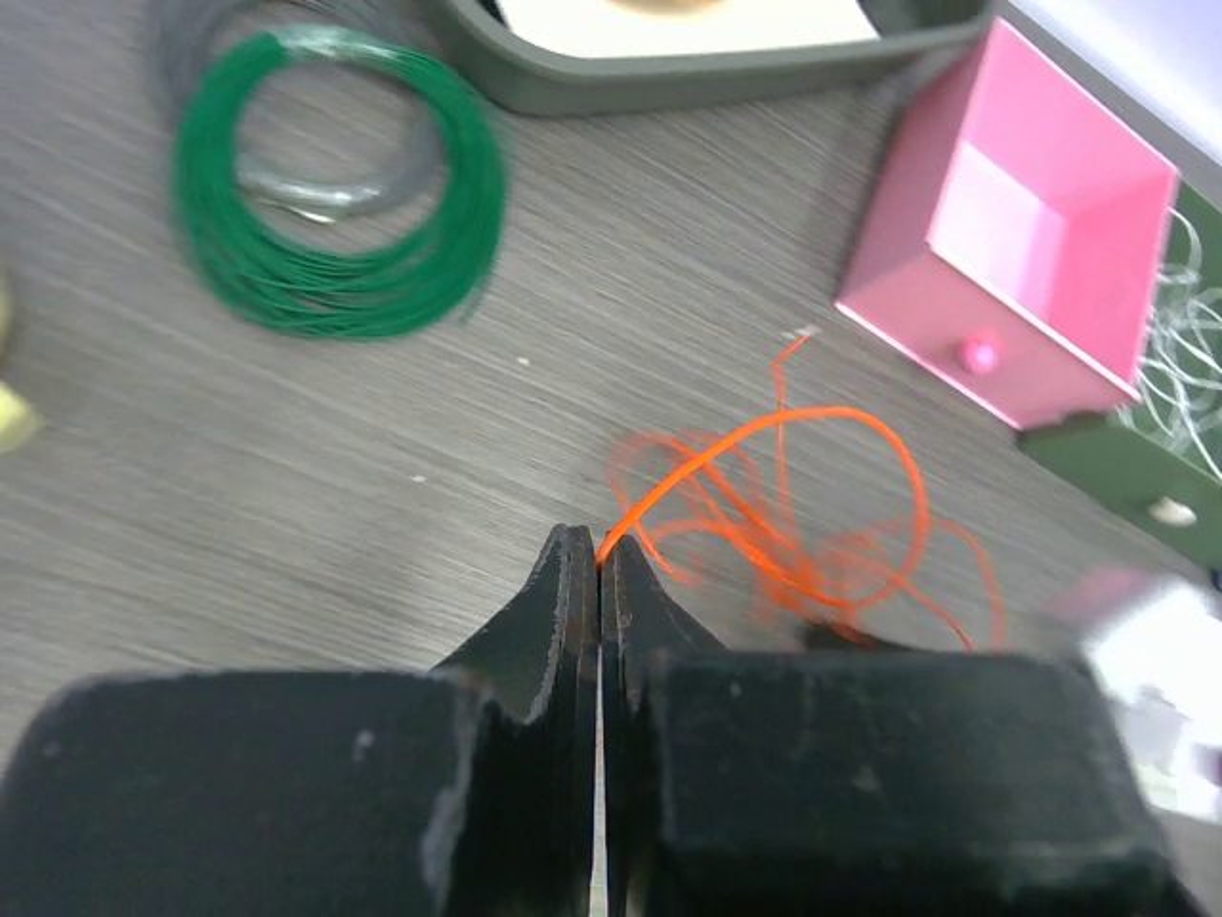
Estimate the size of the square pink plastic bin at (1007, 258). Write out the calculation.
Physical size ≈ 18.2 cm
Opposite edges: (939, 377), (1115, 118)
Apparent size = √((1115 - 939)² + (377 - 118)²) = 313 px
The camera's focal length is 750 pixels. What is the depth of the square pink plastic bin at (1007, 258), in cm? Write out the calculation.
Distance = focal length × physical size / apparent size = 750 × 18.2 / 313 = 43.6 cm
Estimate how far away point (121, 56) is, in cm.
30.4
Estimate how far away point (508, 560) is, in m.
0.327
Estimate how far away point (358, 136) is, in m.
0.330
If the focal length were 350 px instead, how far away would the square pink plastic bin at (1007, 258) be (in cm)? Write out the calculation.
Distance = focal length × physical size / apparent size = 350 × 18.2 / 313 = 20.4 cm
